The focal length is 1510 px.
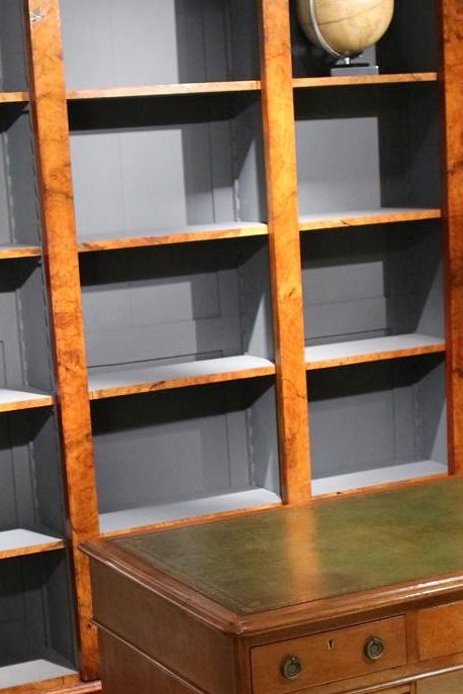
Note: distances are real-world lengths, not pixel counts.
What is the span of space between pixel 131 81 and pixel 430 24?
0.95m

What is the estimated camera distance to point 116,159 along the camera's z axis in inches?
180

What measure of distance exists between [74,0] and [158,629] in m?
2.28

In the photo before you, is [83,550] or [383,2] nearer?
[83,550]

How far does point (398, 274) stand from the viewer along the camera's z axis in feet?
16.6

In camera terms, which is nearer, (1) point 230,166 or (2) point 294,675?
(2) point 294,675

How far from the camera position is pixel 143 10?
459cm

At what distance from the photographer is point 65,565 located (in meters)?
4.27

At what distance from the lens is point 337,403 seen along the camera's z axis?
4.97m

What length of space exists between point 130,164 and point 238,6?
560 mm

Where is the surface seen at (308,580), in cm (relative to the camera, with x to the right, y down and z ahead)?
(14, 43, 276)

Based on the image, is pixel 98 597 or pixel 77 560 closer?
pixel 98 597

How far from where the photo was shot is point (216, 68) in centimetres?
470

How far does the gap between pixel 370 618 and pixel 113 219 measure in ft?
7.21

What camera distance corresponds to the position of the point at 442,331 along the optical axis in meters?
4.84

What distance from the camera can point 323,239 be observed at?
4.93 metres

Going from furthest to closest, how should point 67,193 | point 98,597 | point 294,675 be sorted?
1. point 67,193
2. point 98,597
3. point 294,675

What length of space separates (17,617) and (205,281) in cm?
118

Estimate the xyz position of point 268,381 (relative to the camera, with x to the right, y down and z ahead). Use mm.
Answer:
(113, 106, 4636)

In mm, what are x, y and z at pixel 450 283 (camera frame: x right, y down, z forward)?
(683, -196, 4779)

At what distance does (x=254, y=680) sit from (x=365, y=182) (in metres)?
2.72

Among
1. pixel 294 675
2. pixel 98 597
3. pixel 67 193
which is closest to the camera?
pixel 294 675

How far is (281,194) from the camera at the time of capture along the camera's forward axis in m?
4.47
